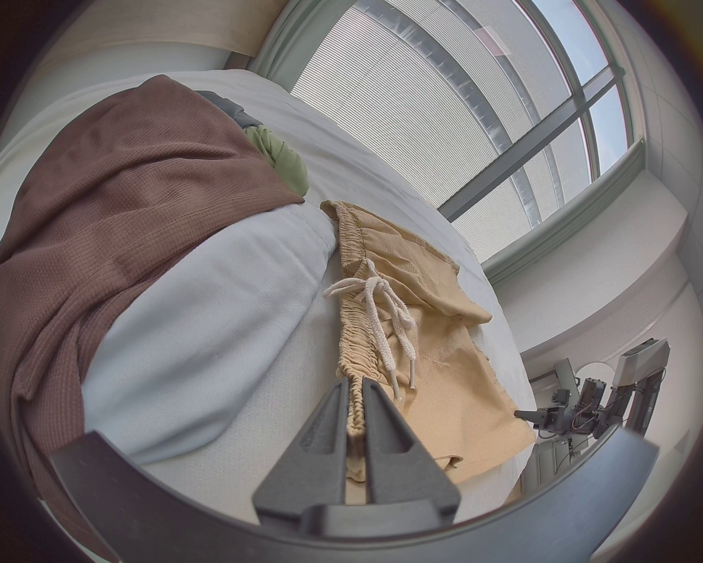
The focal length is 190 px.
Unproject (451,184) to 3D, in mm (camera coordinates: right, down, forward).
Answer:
(766, -741, 1237)

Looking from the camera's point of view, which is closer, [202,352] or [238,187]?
[202,352]

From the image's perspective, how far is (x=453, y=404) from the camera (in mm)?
202

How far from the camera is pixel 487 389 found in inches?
9.40

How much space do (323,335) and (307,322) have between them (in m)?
0.02

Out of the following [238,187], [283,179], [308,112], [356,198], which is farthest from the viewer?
[308,112]

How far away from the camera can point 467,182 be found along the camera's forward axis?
1.21m

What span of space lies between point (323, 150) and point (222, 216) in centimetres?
39.0

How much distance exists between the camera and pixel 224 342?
9.8cm

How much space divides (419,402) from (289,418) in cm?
13.9

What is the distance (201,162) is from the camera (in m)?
0.11

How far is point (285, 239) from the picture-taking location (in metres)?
0.16

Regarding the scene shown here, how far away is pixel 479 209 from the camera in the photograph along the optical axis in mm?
1257

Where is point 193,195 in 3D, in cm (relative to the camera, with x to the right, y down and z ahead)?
(-11.2, -6.1, 10.3)

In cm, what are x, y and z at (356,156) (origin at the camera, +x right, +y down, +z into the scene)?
(2.1, -43.7, 58.6)

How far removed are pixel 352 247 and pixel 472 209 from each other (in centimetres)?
151.0

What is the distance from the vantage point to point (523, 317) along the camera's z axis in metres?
1.43

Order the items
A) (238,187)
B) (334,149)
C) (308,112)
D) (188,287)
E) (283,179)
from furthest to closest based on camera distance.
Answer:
(308,112) → (334,149) → (283,179) → (238,187) → (188,287)

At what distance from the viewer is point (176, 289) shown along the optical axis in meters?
0.08

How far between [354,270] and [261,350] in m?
0.11

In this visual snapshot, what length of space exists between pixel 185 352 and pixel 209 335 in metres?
0.02

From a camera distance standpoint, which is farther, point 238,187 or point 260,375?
point 238,187

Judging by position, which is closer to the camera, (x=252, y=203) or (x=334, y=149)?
(x=252, y=203)
